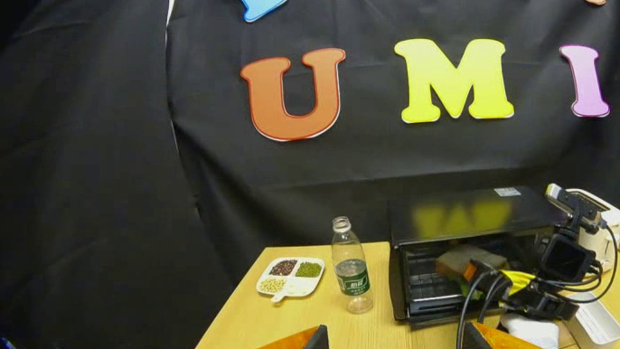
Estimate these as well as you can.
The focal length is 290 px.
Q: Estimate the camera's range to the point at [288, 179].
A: 86.0 cm
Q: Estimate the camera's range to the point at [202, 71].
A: 83.8 cm
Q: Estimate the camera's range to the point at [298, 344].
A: 11.8 cm
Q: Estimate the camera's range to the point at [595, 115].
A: 57.0 cm
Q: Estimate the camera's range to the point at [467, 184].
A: 73.7 cm
